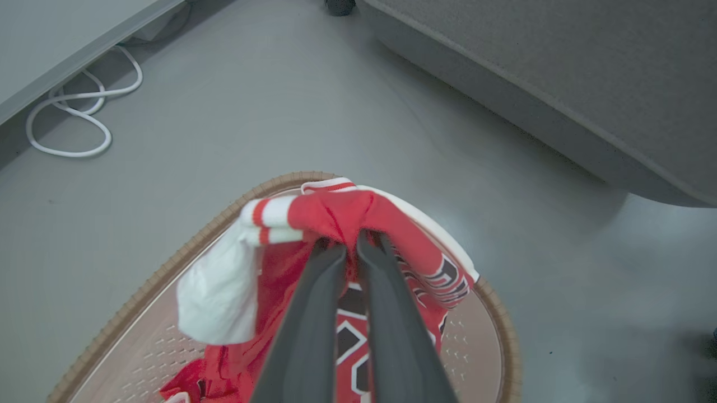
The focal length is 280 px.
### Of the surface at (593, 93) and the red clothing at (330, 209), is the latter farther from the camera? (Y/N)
N

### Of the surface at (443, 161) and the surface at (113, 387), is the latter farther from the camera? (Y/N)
N

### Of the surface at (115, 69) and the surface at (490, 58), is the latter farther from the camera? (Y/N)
N

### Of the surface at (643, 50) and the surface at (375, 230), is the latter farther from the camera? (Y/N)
N

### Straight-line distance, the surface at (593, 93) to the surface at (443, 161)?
187mm

